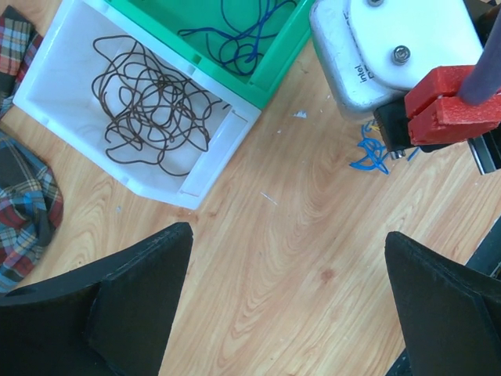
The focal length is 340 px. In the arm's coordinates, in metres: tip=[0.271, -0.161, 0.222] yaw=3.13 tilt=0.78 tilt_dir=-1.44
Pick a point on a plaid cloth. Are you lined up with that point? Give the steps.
Plaid cloth: pixel (7, 203)
Spot straight below the gripper: (316, 188)
Error right in the image: about -0.344 m
Error up in the image: about -0.024 m
Image right, in the arm's axes = (cos(yaw), sin(yaw)) = (cos(3.13), sin(3.13)) = (-1.000, 0.012)
Image up, in the arm's axes = (-sin(yaw), cos(yaw)) = (-0.012, -1.000)
Move = error right * image right + error up * image up = -0.344 * (-1.000, 0.012) + (-0.024) * (-0.012, -1.000) = (0.344, 0.020) m
Goal = tip + move = (0.271, -0.161) + (0.344, 0.020) = (0.615, -0.141) m
Length of the move = sqrt(0.344^2 + 0.020^2) = 0.345 m
Lined up (within 0.02 m)? 0.345 >= 0.02, so no
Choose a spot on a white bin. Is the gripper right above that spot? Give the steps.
White bin: pixel (55, 98)
Spot straight below the gripper: (316, 188)
Error right in the image: about -0.244 m
Error up in the image: about 0.085 m
Image right, in the arm's axes = (cos(yaw), sin(yaw)) = (cos(3.13), sin(3.13)) = (-1.000, 0.012)
Image up, in the arm's axes = (-sin(yaw), cos(yaw)) = (-0.012, -1.000)
Move = error right * image right + error up * image up = -0.244 * (-1.000, 0.012) + 0.085 * (-0.012, -1.000) = (0.243, -0.088) m
Goal = tip + move = (0.271, -0.161) + (0.243, -0.088) = (0.514, -0.249) m
Length of the move = sqrt(0.243^2 + (-0.088)^2) = 0.258 m
Lined up (within 0.02 m)? 0.258 >= 0.02, so no
